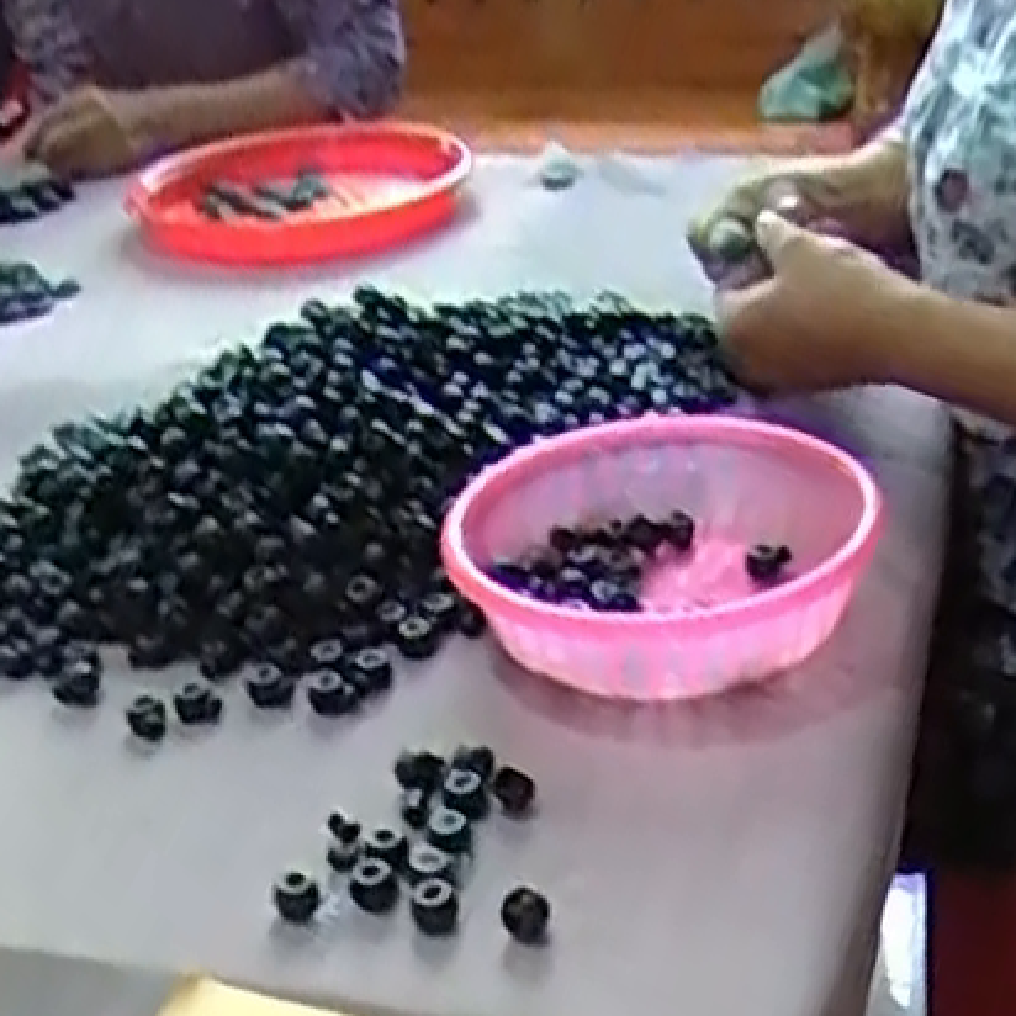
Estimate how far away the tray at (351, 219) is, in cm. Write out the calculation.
Endpoints: (126, 208), (473, 168)
True size ≈ 25.5 cm
Apparent size = √((473 - 126)² + (208 - 168)²) = 349 px
Focal length ≈ 1640 px
Depth = focal length · true size / apparent size = 1640 · 25.5 / 349 = 119.8 cm
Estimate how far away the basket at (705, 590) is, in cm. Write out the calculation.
Endpoints: (440, 555), (874, 555)
True size ≈ 17.2 cm
Apparent size = 874 - 440 = 434 px
Depth = focal length · true size / apparent size = 1640 · 17.2 / 434 = 65.0 cm
